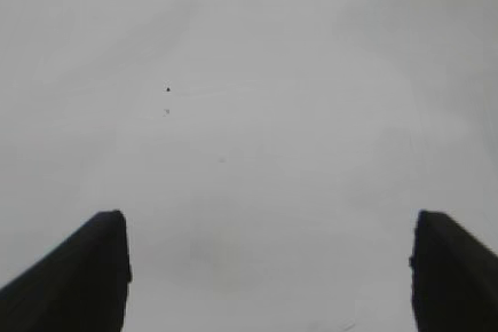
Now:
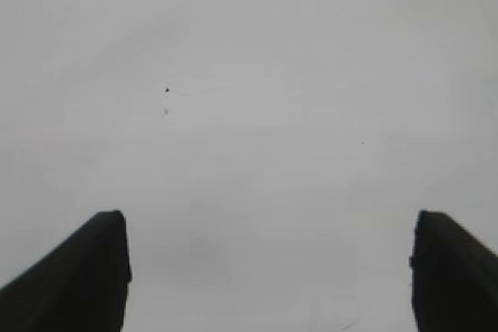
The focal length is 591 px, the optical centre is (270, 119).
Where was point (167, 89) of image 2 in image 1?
[168, 89]
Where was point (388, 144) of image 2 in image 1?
[389, 144]
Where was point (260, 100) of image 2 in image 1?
[260, 99]
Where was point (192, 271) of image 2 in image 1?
[192, 272]
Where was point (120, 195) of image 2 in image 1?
[120, 195]
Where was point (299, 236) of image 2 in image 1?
[299, 236]
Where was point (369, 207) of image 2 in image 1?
[370, 208]
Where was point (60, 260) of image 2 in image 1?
on the gripper
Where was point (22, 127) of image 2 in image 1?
[21, 127]
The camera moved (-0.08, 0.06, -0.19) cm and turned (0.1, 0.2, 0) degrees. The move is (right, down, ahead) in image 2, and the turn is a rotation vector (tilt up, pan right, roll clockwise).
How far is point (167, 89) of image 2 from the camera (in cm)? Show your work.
Same point in image 1: (168, 89)
Lens distortion: small
Without the rotation = (168, 89) rotated by (-0.1, -0.2, 0) degrees = (166, 90)
Shift in x = 166 - 167 = -1 px, too small to triangulate
Depth: about 44.0 cm
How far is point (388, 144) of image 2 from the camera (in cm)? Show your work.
Same point in image 1: (389, 144)
Lens distortion: small
Without the rotation = (389, 144) rotated by (-0.1, -0.2, 0) degrees = (387, 145)
Shift in x = 387 - 388 = -1 px, too small to triangulate
Depth: about 40.4 cm
